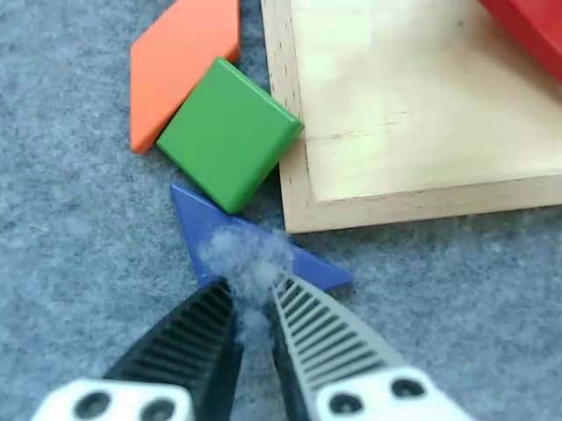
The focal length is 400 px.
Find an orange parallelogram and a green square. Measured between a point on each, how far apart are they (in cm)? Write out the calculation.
Orange parallelogram: pixel (196, 31), depth ≈ 12.7 cm
Green square: pixel (231, 132), depth ≈ 11.9 cm
Gap in the image plane ≈ 3.6 cm
Depth gap = 12.7 − 11.9 = 0.8 cm
Straight-line distance = √(gap in the image plane² + depth gap²) = √(3.6² + 0.8²) = 3.7 cm
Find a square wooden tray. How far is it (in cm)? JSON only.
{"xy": [432, 117], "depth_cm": 13.0}
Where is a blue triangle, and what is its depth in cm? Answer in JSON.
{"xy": [202, 218], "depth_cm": 12.4}
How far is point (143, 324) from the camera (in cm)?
13.0
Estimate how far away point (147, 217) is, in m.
0.132
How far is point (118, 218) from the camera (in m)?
0.132
